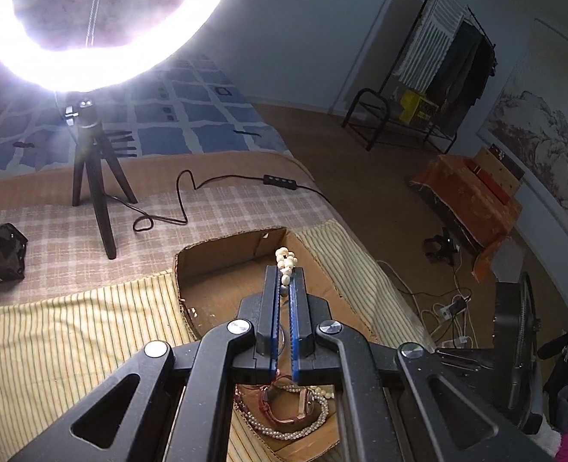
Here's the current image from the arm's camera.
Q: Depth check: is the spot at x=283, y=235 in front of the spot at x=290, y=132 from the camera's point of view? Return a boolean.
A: True
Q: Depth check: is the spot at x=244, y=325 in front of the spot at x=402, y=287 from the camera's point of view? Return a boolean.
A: True
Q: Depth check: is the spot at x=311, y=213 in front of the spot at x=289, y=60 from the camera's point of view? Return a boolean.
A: True
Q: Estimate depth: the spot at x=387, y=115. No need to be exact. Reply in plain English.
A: Maybe 62 in.
